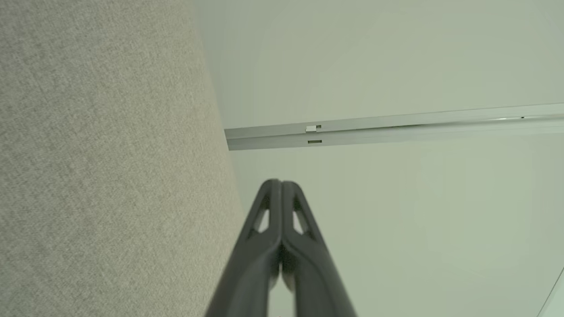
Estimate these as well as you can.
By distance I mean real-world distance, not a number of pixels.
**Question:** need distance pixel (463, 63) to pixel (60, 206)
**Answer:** About 75.5 cm apart.

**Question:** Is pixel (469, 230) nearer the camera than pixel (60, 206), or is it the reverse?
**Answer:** Pixel (60, 206) sits closer.

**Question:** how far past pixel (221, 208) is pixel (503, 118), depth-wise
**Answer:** Depth difference is 36.2 cm.

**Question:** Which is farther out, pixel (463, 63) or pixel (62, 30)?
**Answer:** Pixel (463, 63).

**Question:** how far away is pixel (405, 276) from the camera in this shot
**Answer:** Somewhere near 100.8 cm.

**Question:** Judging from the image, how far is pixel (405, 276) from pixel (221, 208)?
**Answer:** They're about 82.8 cm apart.

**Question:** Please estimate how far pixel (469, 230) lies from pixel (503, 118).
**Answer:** I get 32.7 cm.

